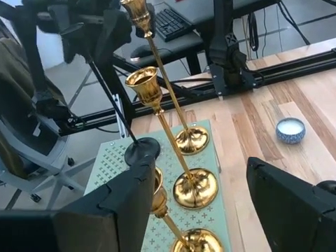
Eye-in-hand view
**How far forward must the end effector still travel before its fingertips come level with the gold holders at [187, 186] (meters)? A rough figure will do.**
approx. 0.17 m

